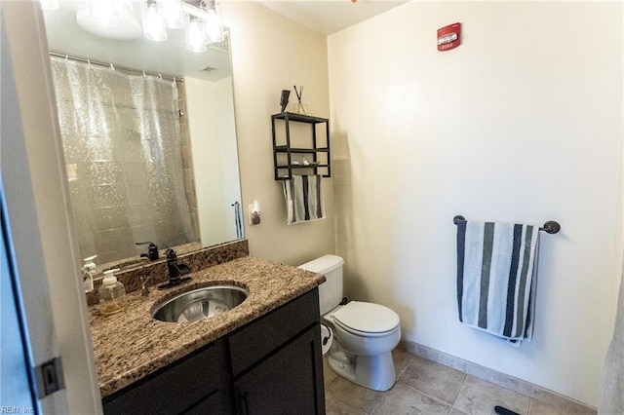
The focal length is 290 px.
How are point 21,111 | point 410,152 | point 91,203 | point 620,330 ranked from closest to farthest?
point 21,111
point 620,330
point 91,203
point 410,152

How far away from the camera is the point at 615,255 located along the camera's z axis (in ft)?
4.28

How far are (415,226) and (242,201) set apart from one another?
1103mm

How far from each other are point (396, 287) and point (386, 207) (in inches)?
22.3

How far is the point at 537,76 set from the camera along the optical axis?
1.42m

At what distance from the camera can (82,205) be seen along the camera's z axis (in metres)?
1.13

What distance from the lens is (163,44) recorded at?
4.46ft

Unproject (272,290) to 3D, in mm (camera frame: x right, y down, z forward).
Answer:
(-153, 322, 1132)

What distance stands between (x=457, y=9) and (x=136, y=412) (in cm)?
219

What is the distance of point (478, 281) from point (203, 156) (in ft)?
5.40

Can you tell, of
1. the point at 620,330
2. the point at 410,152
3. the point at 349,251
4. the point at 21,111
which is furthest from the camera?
the point at 349,251

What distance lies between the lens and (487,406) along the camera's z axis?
157 cm

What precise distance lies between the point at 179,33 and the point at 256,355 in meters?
1.47

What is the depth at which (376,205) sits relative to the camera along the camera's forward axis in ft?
6.73

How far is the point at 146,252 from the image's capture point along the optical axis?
130cm

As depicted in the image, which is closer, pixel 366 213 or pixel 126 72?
pixel 126 72

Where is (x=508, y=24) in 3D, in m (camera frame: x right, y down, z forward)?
(0.99, -0.92, 1.47)

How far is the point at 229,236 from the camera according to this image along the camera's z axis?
162 cm

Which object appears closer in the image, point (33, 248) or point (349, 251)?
point (33, 248)

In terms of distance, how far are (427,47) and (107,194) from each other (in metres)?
1.83

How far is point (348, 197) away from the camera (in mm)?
2203

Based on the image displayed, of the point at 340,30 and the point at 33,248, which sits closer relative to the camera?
the point at 33,248

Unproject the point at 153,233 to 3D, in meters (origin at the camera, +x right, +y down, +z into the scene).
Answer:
(-0.73, 0.12, 1.34)
